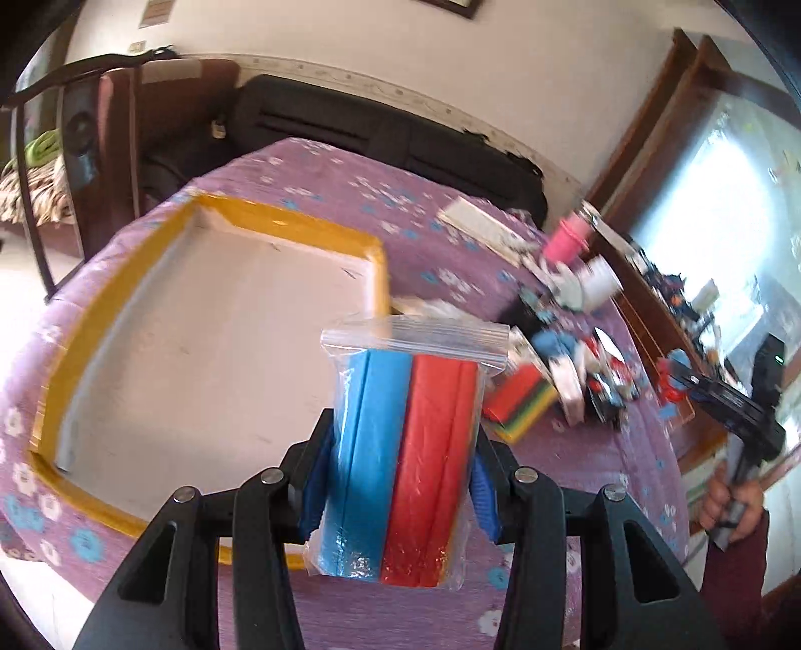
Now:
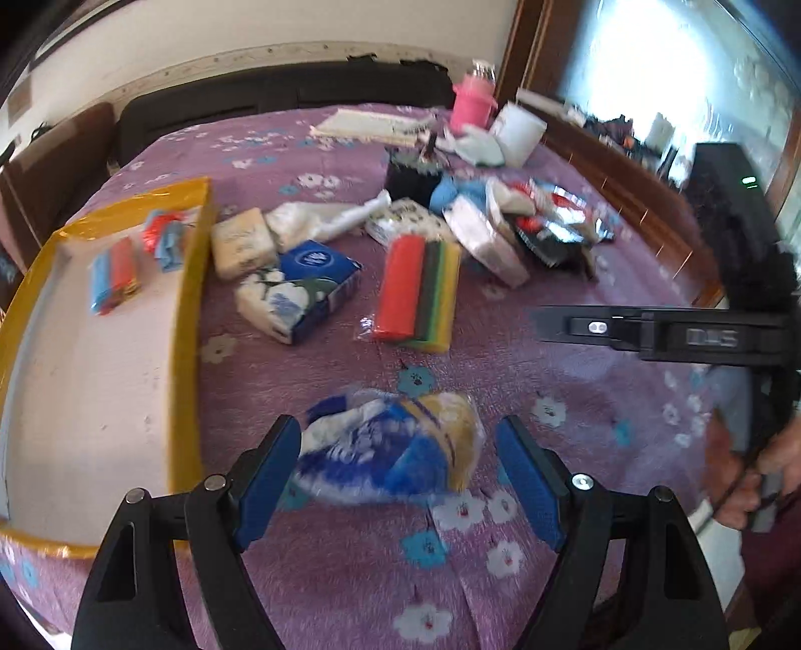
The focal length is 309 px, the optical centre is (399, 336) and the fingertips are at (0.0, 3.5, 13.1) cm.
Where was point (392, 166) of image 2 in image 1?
[520, 304]
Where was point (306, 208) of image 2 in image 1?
[457, 314]
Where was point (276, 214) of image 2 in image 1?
[433, 306]
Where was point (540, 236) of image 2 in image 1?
[601, 398]
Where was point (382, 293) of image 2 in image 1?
[496, 392]
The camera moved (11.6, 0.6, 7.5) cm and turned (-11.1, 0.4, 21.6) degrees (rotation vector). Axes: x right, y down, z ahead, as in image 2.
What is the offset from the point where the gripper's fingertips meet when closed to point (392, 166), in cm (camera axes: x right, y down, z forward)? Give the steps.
In image 1: (520, 304)
Lens distortion: too large to triangulate
Depth ≈ 26.8 cm
Right of the camera ≈ -0.6 cm
Down from the camera ≈ -16.6 cm
Offset = (right, down, depth) - fingertips = (-0.6, -16.6, 26.8) - (0.0, 3.5, 13.1) = (-0.6, -20.1, 13.7) cm
Between the fingers? no
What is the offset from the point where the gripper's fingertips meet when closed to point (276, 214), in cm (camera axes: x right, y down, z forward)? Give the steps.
In image 1: (433, 306)
Lens distortion: too large to triangulate
Depth ≈ 23.2 cm
Right of the camera ≈ -10.4 cm
Down from the camera ≈ -10.4 cm
Offset = (right, down, depth) - fingertips = (-10.4, -10.4, 23.2) - (0.0, 3.5, 13.1) = (-10.4, -13.9, 10.1) cm
Between the fingers? no
